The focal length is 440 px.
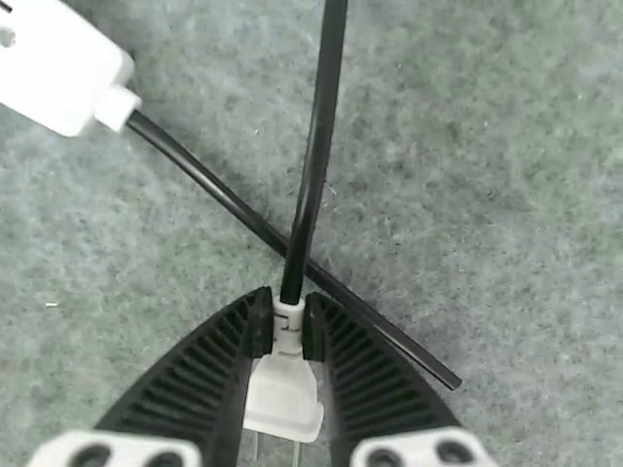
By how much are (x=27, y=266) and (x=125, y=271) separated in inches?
1.17

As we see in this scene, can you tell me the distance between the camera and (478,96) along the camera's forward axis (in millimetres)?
140

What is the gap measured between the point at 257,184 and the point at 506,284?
9.0cm

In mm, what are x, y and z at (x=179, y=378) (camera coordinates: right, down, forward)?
(-29, 30, 91)

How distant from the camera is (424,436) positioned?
7.6cm

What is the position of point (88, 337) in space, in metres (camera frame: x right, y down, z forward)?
(-0.075, 0.033, 0.142)

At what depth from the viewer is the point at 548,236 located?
0.485 ft

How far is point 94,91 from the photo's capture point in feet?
0.38

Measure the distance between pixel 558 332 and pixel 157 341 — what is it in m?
0.14

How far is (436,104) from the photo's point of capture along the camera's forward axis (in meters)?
0.14

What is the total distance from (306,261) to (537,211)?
0.267 feet

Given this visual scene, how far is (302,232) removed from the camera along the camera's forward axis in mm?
117

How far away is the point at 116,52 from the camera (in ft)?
0.38

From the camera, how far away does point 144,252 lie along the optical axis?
0.14 m

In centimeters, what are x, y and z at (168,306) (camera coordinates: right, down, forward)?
(-4.9, 2.4, 14.2)

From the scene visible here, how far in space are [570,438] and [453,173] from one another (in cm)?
10.7

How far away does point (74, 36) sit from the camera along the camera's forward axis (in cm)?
11.2

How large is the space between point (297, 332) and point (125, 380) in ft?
0.21
